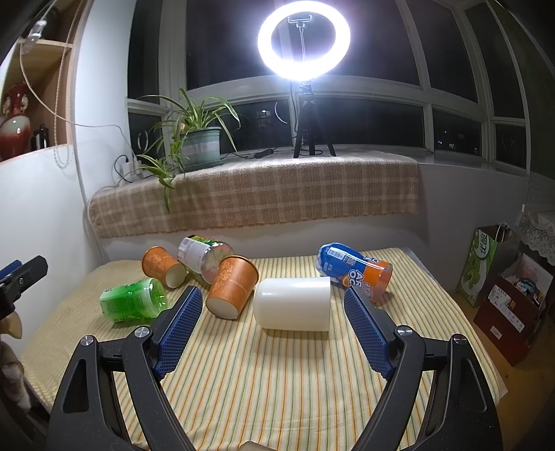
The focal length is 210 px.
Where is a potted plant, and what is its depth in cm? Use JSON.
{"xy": [194, 139], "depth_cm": 52.5}
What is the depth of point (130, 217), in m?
0.488
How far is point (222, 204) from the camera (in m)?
0.466
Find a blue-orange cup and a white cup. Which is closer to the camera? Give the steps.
Blue-orange cup: pixel (354, 271), depth ≈ 30.3 cm
White cup: pixel (292, 304), depth ≈ 24.2 cm
Comparison: 24.2 < 30.3
Closer to the camera: white cup
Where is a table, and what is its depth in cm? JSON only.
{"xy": [278, 382], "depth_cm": 19.8}
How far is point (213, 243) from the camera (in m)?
0.363
